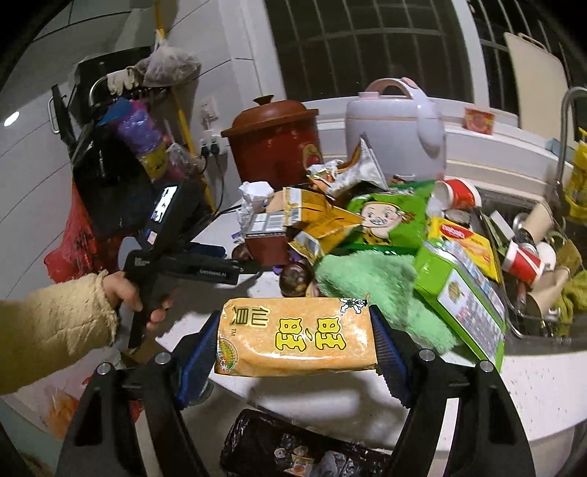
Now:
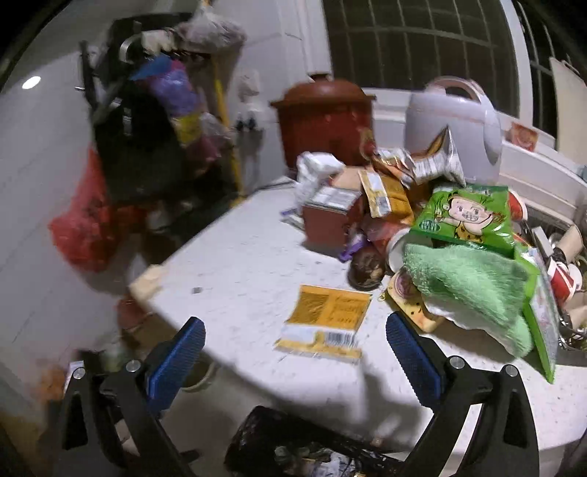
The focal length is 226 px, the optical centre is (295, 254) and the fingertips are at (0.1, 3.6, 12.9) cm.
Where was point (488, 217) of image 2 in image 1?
[397, 218]
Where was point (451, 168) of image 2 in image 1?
[362, 177]
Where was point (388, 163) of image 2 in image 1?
[318, 177]
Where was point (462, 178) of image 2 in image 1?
[380, 182]
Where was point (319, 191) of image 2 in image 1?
[254, 219]
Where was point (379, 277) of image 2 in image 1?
[303, 289]
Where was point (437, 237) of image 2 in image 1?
[346, 245]
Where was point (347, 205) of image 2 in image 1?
[281, 226]
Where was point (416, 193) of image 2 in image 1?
[337, 203]
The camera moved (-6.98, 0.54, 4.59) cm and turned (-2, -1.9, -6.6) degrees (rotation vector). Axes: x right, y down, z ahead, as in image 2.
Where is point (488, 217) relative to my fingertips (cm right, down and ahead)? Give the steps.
Same point in image 1: (397, 218)
Lens distortion: too large to triangulate
Depth ≈ 15.2 cm
Right of the camera ≈ 18.1 cm
Down from the camera ≈ -3.5 cm
From the fingertips = (right, down, depth) − fingertips = (18.1, -3.5, 15.2) − (0.1, 3.6, 12.9) = (18.0, -7.1, 2.3) cm
Between the fingers? no
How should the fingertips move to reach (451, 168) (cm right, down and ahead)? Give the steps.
Same point in image 1: (362, 177)
Lens distortion: too large to triangulate
Depth ≈ 18.5 cm
Right of the camera ≈ 16.6 cm
Down from the camera ≈ -9.2 cm
From the fingertips = (right, down, depth) − fingertips = (16.6, -9.2, 18.5) − (0.1, 3.6, 12.9) = (16.5, -12.8, 5.6) cm
Between the fingers? no
